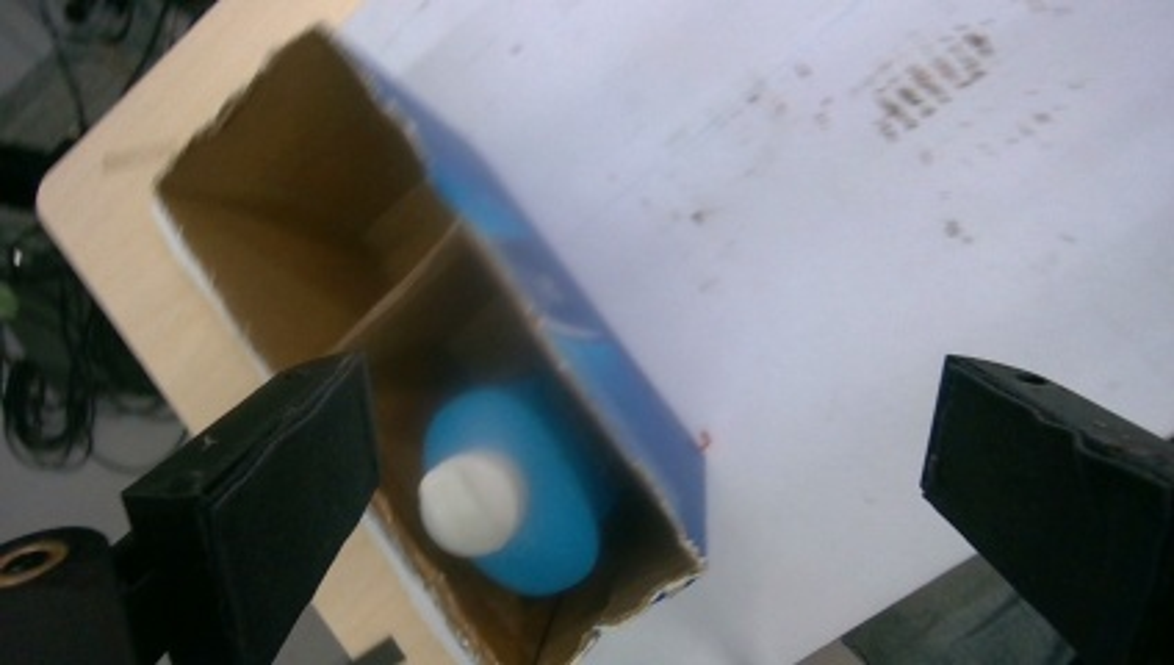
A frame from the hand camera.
**From this photo, how wide is the white cap?**
3.2 cm

**distance the bottle at 516,486 and the white cap at 474,486**
1.4 cm

